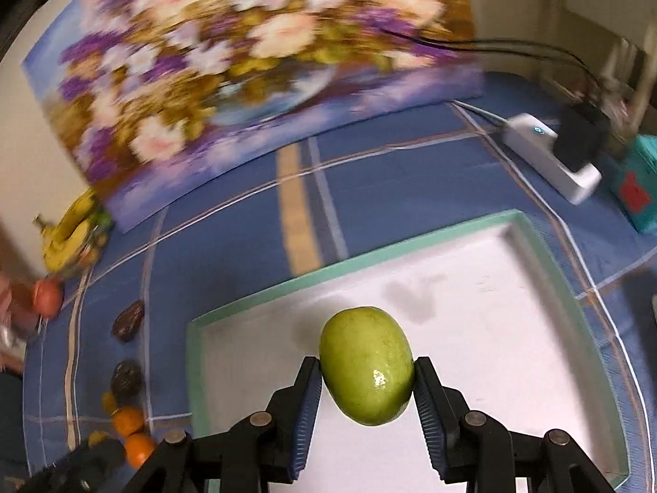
### How wide must the gripper open to fit around the green fruit?
Options: 6.6 centimetres | 12.1 centimetres | 2.0 centimetres | 3.7 centimetres
3.7 centimetres

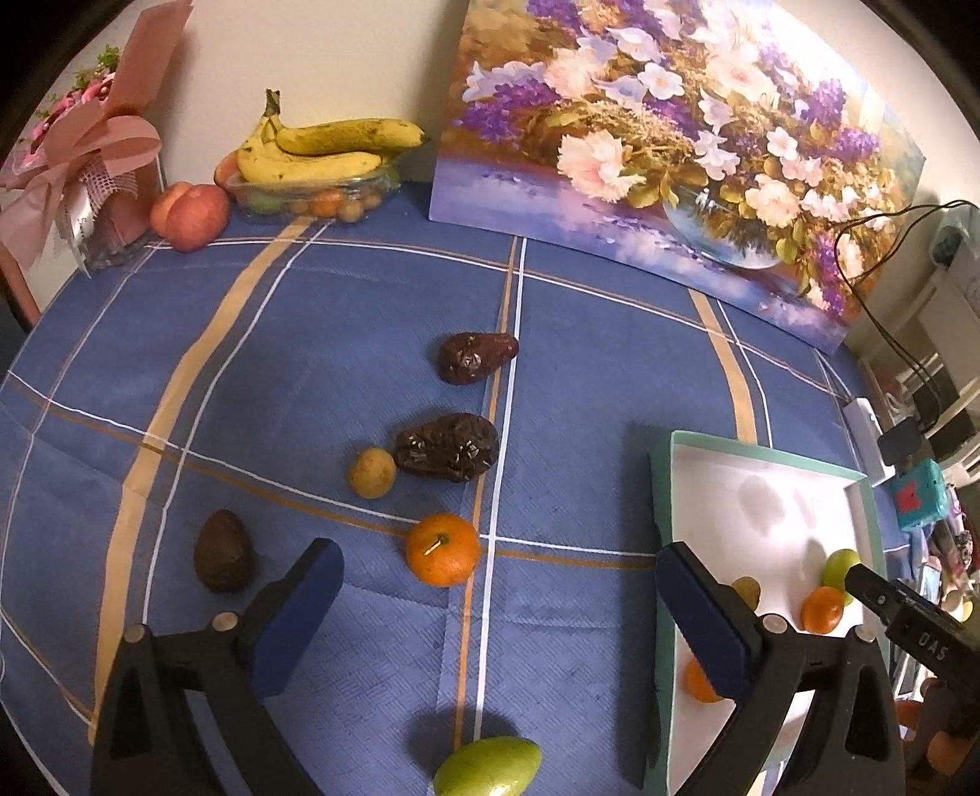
### How wide must the gripper open to fit around the orange at <444, 542>?
Options: 6.2 centimetres | 11.1 centimetres | 19.9 centimetres | 3.5 centimetres
3.5 centimetres

